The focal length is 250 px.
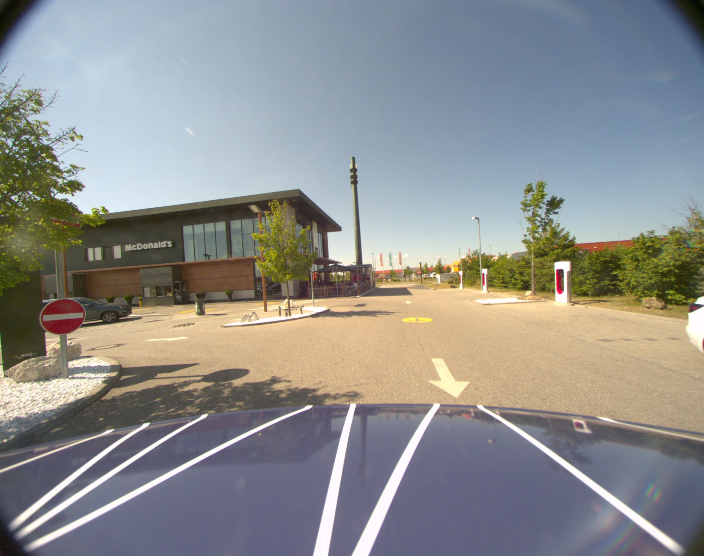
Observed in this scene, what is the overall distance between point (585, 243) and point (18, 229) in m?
108

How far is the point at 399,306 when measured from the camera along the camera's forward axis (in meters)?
13.7

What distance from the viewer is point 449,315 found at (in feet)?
33.9

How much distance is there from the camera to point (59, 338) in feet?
13.2

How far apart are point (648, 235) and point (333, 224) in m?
26.9

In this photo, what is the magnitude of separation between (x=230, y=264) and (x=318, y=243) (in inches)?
423

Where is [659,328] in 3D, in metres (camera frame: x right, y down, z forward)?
(7.90, 1.22, 6.37)

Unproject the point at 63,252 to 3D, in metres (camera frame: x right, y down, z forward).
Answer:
(-3.77, -0.37, 3.21)

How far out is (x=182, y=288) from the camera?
2440cm

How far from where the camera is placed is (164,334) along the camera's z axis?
10.1 metres

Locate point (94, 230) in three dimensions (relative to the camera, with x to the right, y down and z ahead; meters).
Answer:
(-3.83, -0.75, 3.66)

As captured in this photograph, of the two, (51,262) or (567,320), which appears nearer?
(51,262)

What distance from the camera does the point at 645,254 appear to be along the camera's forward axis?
29.5 feet

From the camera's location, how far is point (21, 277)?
338 centimetres

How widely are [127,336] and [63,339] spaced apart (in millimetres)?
8186

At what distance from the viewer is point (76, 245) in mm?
3352

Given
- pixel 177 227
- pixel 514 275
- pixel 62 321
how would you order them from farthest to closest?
pixel 177 227 > pixel 514 275 > pixel 62 321

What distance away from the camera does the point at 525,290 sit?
61.5 ft

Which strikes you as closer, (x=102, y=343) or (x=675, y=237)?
(x=675, y=237)

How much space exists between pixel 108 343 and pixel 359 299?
47.0ft

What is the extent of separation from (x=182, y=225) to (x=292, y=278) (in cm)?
2084

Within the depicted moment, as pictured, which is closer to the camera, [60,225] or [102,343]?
[60,225]

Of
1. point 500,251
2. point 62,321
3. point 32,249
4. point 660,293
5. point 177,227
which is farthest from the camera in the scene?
point 500,251
